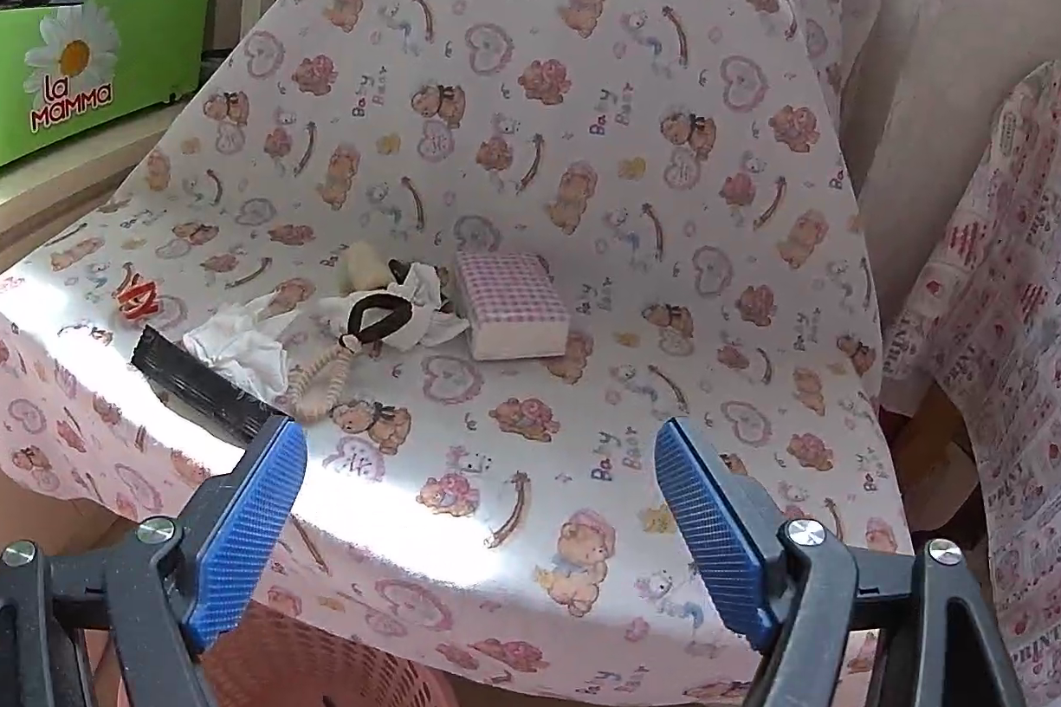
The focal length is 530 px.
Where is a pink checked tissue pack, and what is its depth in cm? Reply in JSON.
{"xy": [514, 307], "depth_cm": 27.7}
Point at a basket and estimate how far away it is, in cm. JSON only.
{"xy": [273, 671], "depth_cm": 38.5}
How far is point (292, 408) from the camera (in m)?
0.229
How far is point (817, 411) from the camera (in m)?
0.281
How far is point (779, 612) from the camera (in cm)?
5.6
